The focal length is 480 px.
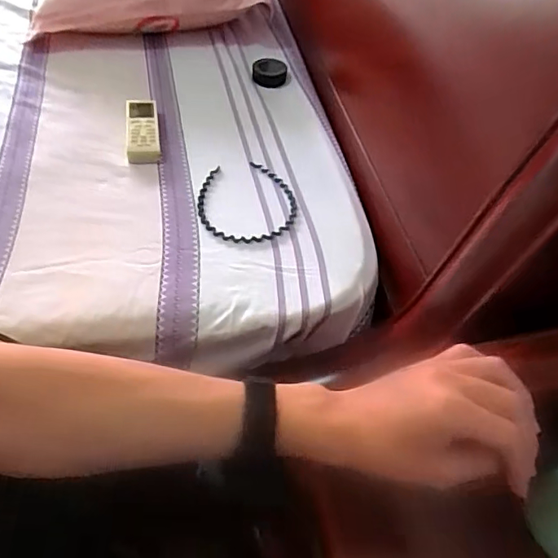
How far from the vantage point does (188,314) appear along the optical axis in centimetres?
48.7

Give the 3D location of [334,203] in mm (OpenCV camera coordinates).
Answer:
(100, -138, 883)

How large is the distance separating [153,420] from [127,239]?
0.28 meters

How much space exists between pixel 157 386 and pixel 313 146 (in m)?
0.62

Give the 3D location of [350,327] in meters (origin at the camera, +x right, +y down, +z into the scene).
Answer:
(0.080, 0.054, 0.549)

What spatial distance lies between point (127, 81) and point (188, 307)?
1.772 feet

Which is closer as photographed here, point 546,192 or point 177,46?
point 546,192

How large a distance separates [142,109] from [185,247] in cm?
27.5

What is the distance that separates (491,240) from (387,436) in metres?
0.19

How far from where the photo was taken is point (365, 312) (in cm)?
55.4

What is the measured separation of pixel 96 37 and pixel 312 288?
634 mm

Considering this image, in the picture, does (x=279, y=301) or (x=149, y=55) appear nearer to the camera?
(x=279, y=301)

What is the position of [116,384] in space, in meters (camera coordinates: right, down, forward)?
(-0.105, 0.067, 0.307)

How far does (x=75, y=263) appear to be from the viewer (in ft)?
1.65

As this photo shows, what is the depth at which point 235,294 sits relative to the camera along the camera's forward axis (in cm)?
50.5

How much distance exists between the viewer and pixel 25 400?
0.927 ft

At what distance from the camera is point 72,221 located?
54.8 cm

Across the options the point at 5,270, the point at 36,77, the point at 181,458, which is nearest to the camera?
the point at 181,458

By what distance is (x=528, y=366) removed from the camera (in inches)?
15.77

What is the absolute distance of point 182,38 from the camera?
2.861 ft

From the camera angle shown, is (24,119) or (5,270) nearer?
(5,270)

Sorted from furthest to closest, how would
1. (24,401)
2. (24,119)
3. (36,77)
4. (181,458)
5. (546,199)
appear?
1. (36,77)
2. (24,119)
3. (546,199)
4. (181,458)
5. (24,401)

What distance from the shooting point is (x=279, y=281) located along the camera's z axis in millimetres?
520
